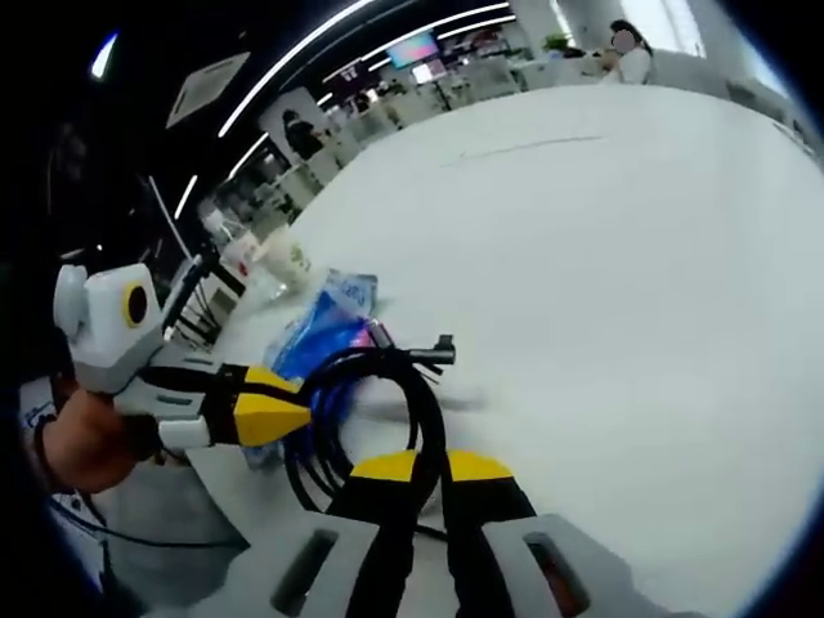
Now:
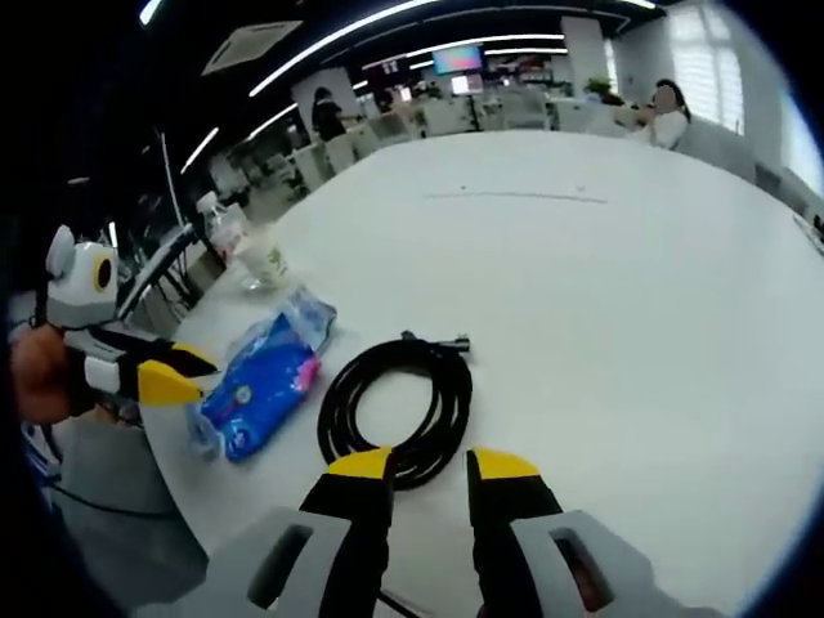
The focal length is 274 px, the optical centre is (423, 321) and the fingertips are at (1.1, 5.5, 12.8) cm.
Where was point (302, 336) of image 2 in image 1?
[348, 310]
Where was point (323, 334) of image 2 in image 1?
[369, 304]
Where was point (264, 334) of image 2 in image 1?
[306, 322]
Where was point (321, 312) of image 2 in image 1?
[361, 284]
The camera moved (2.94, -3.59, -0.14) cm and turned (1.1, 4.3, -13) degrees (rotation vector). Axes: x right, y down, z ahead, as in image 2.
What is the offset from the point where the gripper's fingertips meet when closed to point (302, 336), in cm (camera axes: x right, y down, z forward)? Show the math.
Match in image 1: (348, 310)
Lens distortion: small
With the camera's turn undone = (348, 310) rotated by (-1.1, -4.3, 13) degrees = (330, 296)
Disparity in y = 296 - 336 = -40 px
Pixels from centre = 296 - 321 = -25 px
Depth = (focal length * move down - pixels from centre * move ahead) / disparity = (274 * (-3.59) - (-25) * (-0.14)) / (-40) = (-983.66 - 3.5) / (-40) = -987.16 / (-40) = 24.7 cm
Right of the camera: about -11.8 cm
Down from the camera: about 1.5 cm
Offset = (right, down, depth) - fingertips = (-11.8, 1.5, 24.7) - (1.1, 5.5, 12.8) = (-12.9, -4.0, 11.9) cm
Would closing now pinch that exact spot? no
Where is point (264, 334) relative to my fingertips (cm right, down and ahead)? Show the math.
Match in image 1: (306, 322)
Lens distortion: too large to triangulate
Depth by eye: about 22.4 cm
Right of the camera: about -14.8 cm
Down from the camera: about 1.2 cm
Offset = (right, down, depth) - fingertips = (-14.8, 1.2, 22.4) - (1.1, 5.5, 12.8) = (-15.9, -4.3, 9.6) cm
Would closing now pinch that exact spot? no
